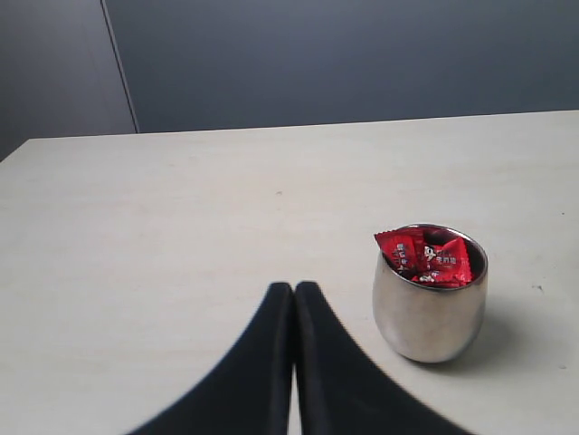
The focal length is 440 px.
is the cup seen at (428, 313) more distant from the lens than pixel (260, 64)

no

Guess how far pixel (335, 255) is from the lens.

The camera is separated from pixel (335, 255) by 441 mm.

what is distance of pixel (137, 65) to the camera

From where the picture was taken, pixel (137, 65) is about 958 mm away.

